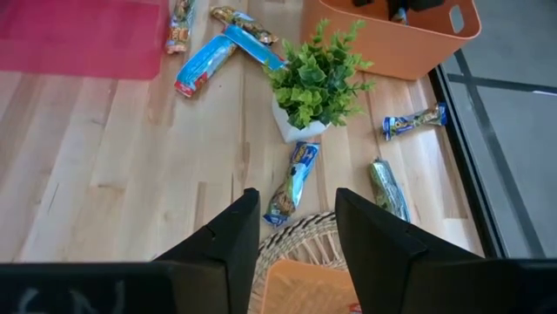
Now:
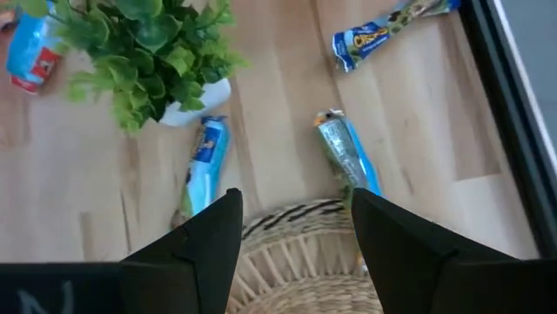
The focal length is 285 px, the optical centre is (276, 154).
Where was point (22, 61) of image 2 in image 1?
[189, 75]
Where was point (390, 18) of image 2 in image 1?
[414, 118]
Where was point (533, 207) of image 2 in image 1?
[485, 241]
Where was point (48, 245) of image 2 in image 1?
[169, 198]
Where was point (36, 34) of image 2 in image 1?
[204, 63]
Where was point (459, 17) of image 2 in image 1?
[445, 129]
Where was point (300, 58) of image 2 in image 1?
[359, 125]
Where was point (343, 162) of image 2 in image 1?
[386, 187]
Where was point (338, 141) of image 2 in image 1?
[383, 174]
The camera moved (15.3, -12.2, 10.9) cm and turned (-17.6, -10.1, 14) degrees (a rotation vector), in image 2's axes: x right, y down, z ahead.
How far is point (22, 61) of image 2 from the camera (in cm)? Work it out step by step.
Match in image 1: (189, 75)
Lens distortion: small
Without the rotation = (189, 75) rotated by (17.6, 10.1, -14) degrees = (205, -3)
Disparity in x = 205 − 22 = 183 px
Pixels from centre = 205 − 276 = -71 px
Depth = (focal length × move right − pixels from centre × move ahead) ÷ disparity = (285 × 15.3 − (-71) × 10.9) ÷ 183 = (4360.5 − (-773.9)) ÷ 183 = 5134.4 ÷ 183 = 28.1 cm
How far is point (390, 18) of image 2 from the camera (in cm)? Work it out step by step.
Match in image 1: (414, 118)
Lens distortion: small
Without the rotation = (414, 118) rotated by (17.6, 10.1, -14) degrees = (476, -37)
Disparity in x = 476 − 390 = 86 px
Pixels from centre = 476 − 276 = 200 px
Depth = (focal length × move right − pixels from centre × move ahead) ÷ disparity = (285 × 15.3 − 200 × 10.9) ÷ 86 = (4360.5 − 2180) ÷ 86 = 2180.5 ÷ 86 = 25.4 cm
